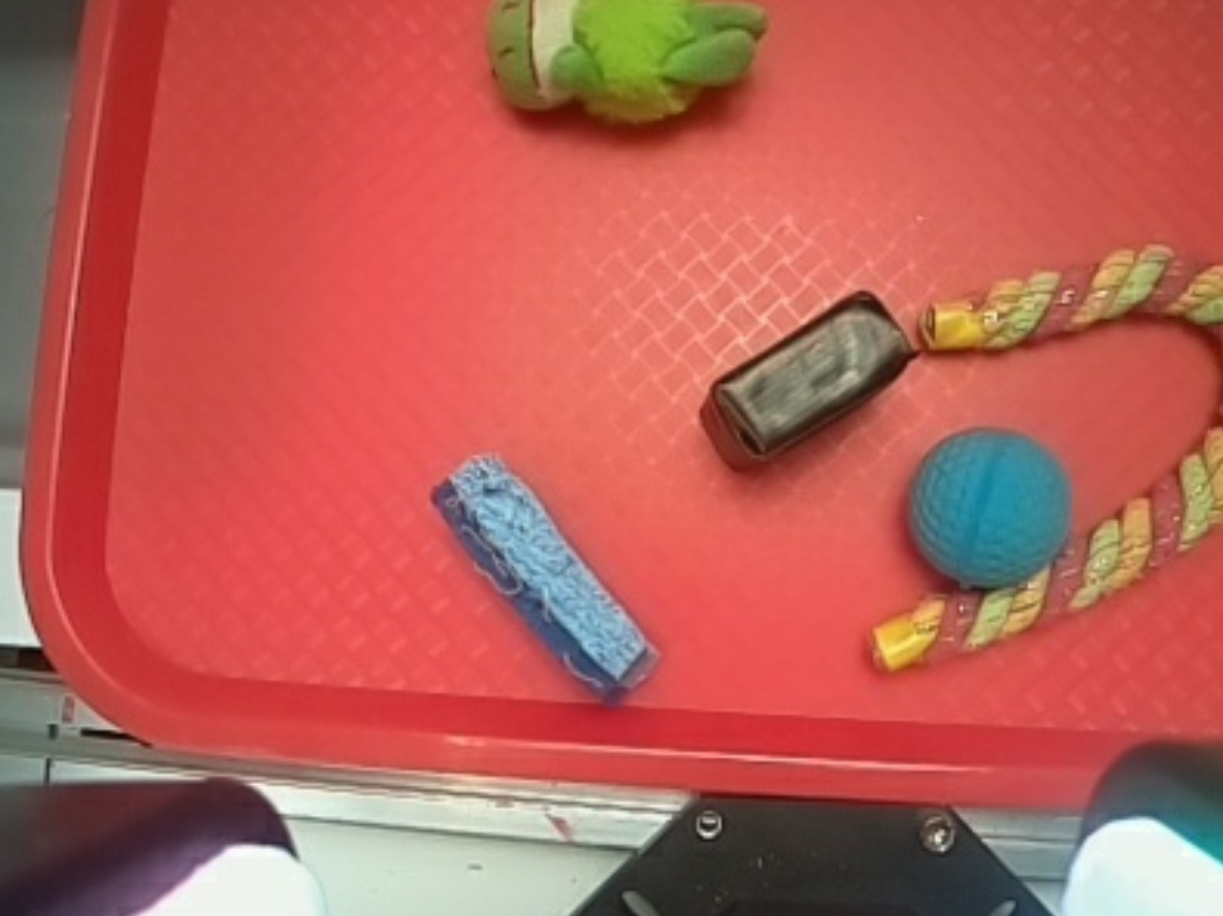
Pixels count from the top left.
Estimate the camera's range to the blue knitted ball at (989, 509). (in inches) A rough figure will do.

10 inches

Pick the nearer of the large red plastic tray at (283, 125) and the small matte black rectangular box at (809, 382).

The small matte black rectangular box

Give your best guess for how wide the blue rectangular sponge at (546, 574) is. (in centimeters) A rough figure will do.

2 centimeters

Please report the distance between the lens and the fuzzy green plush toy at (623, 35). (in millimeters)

265 millimeters

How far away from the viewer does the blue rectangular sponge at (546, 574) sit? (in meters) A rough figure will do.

0.26 meters

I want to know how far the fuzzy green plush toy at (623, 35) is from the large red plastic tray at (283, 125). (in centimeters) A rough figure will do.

11 centimeters

